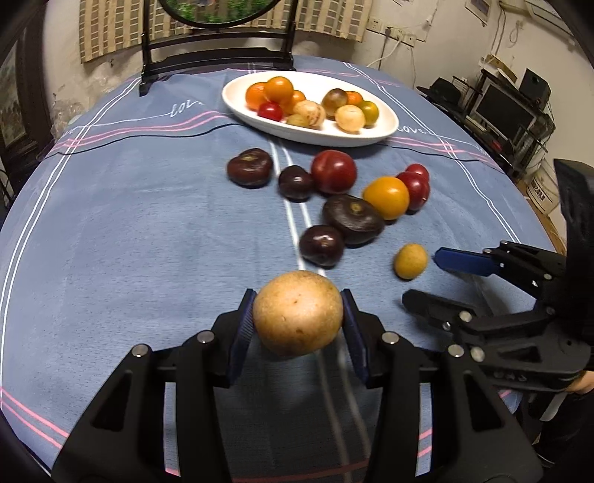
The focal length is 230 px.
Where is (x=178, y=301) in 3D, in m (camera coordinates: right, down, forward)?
(-0.075, 0.042, 0.126)

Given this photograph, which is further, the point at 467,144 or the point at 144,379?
the point at 467,144

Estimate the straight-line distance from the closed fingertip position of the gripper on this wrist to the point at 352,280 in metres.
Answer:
0.047

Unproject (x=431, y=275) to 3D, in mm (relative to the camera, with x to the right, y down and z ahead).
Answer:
(112, 33, 164)

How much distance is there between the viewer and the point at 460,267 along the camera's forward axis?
0.505ft

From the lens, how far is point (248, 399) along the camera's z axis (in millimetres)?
98

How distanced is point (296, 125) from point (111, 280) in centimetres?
22.8

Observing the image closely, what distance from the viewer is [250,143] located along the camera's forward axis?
0.225m

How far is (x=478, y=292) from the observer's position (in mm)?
159

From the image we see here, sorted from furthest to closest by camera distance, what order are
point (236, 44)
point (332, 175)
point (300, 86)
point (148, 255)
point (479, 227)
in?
point (236, 44), point (300, 86), point (479, 227), point (332, 175), point (148, 255)

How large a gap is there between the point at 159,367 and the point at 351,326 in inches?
3.12

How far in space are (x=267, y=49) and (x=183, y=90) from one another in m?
0.245

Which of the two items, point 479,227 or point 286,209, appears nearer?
point 286,209

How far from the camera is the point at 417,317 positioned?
141 millimetres

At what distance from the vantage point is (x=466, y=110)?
1098 millimetres

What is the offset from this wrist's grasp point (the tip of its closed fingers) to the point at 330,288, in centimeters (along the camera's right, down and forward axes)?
(1.6, -1.0, -2.5)

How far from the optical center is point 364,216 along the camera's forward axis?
6.39 inches

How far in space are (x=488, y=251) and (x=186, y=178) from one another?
270 millimetres

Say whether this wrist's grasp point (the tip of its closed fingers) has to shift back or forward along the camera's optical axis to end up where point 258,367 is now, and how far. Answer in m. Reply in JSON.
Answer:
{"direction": "back", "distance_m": 0.019}

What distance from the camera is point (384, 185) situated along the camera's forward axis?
17.3 centimetres

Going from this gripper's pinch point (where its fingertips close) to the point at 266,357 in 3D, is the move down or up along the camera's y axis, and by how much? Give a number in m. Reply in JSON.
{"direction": "down", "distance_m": 0.034}

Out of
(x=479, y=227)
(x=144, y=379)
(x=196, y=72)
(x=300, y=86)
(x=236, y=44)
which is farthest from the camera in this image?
(x=236, y=44)

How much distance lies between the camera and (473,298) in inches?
6.08

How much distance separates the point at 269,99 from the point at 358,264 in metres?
0.215

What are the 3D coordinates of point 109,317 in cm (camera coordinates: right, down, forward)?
(-12.5, 5.5, 10.6)

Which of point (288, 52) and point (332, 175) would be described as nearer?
point (332, 175)

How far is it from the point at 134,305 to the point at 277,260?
0.345ft
